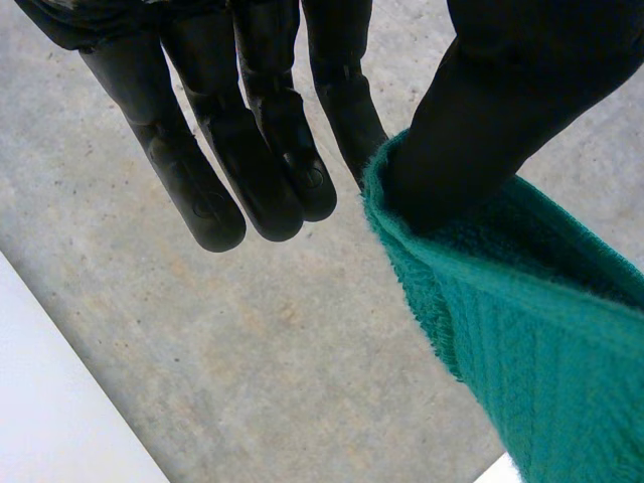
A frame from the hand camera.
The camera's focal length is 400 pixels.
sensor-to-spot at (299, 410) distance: 65.6 centimeters
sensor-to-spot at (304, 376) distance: 66.3 centimeters
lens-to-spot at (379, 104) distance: 72.9 centimeters
